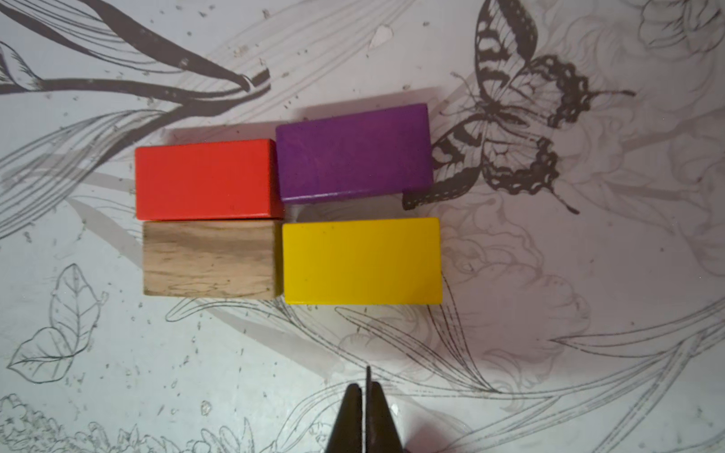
1. From where this photo was taken, how far away is the point at (36, 295), in cm? Roughly is fine. Return JSON.
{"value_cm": 16}
2. Report the depth value at the point at (716, 352). Report lengths in cm. Roughly is fine. Return JSON.
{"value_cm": 11}
3. how much farther is the point at (37, 300) compared to the point at (322, 411)
Report lengths in cm. Roughly is fine. Return JSON.
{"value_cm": 2}
4. What's the distance to the point at (523, 291) from the camera position, in cm? Roughly is fine. Return JSON.
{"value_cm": 12}
5. What's the distance to the point at (612, 154) from the camera position, in cm? Roughly is fine. Return JSON.
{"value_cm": 12}
6. The point at (416, 344) is how far from the camera, in cm? Roughly is fine. Return JSON.
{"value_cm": 13}
